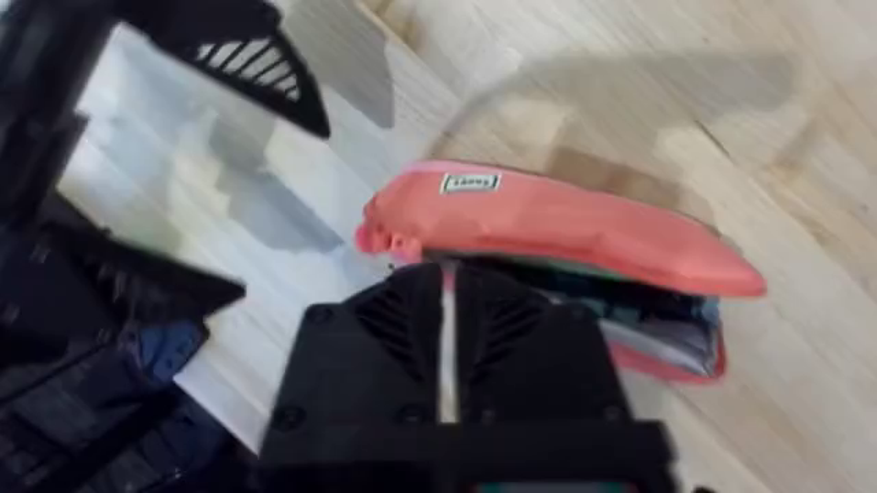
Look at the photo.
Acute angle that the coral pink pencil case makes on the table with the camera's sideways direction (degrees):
15
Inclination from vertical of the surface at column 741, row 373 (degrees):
90
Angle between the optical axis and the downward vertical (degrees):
22
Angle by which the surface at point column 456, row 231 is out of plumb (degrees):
25
